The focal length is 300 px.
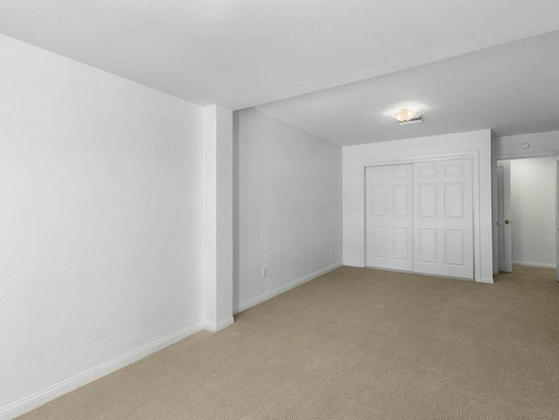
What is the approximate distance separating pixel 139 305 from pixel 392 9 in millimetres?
2744

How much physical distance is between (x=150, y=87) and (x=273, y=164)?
1.88 m

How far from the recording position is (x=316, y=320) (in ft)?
10.7

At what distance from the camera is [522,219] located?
6134 millimetres

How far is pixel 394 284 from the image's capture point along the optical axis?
4.62 m

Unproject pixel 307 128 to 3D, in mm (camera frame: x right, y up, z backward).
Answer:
(425, 1244, -4595)

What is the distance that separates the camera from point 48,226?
6.75 ft

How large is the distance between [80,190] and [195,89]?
1235 millimetres

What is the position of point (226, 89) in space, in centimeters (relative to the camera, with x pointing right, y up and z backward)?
(-46, 106, -266)

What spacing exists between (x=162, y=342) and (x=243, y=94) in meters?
2.35

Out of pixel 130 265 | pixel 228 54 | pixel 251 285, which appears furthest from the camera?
pixel 251 285

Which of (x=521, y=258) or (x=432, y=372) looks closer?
(x=432, y=372)

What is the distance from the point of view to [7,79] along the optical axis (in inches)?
74.2

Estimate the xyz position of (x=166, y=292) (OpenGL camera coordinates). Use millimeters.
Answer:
(-1027, -753, -2786)

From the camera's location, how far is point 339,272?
5401 mm

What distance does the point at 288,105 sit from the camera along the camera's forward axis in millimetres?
3592

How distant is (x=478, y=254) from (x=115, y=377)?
5.06 meters

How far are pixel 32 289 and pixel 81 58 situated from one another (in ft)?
5.19

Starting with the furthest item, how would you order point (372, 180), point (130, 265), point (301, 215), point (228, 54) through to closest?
1. point (372, 180)
2. point (301, 215)
3. point (130, 265)
4. point (228, 54)

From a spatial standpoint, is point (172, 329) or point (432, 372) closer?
point (432, 372)

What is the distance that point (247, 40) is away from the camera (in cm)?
188

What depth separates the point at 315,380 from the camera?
7.08ft
